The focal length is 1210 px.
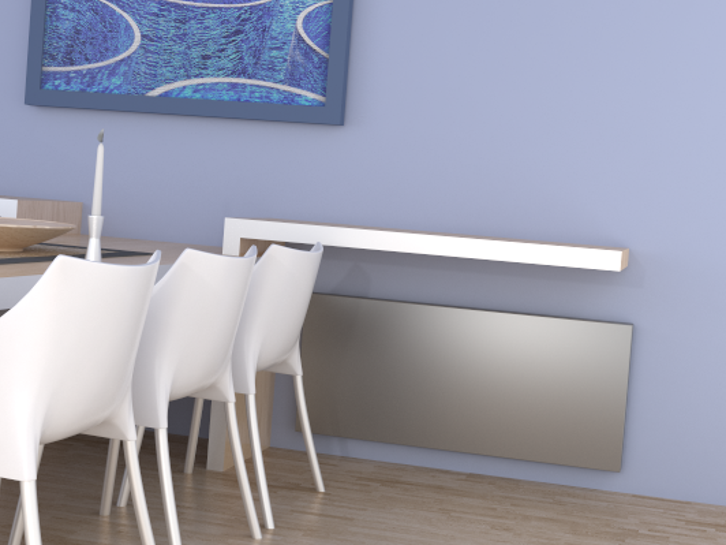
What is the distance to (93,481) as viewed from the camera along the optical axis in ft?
12.5

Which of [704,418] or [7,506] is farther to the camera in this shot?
[704,418]

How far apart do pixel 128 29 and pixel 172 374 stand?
2.01m

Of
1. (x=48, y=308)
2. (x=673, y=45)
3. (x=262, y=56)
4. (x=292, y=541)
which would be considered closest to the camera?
(x=48, y=308)

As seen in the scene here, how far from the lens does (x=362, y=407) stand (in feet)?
14.1

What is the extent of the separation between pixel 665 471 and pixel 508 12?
167 centimetres

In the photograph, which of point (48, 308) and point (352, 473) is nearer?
point (48, 308)

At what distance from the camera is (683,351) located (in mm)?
4087

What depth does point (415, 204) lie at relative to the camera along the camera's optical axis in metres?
4.31

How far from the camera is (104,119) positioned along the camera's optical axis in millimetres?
4619

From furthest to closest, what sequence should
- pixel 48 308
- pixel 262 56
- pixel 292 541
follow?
1. pixel 262 56
2. pixel 292 541
3. pixel 48 308

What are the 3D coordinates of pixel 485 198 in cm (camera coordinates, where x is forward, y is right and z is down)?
(424, 43, -26)

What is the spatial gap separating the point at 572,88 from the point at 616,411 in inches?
44.0

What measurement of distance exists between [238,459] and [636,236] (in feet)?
5.38

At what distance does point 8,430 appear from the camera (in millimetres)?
2302

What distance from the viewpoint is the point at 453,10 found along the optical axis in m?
4.25

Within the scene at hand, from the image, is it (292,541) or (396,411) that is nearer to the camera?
(292,541)

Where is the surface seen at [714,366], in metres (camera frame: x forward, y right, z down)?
(4.06, 1.19, 0.32)

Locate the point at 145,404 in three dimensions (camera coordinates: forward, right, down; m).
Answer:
(2.88, -0.51, 0.31)

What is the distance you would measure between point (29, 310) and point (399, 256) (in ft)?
7.16

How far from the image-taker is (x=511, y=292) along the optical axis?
4.23 meters

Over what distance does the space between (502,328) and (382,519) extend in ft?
2.94

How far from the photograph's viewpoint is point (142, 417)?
288 centimetres
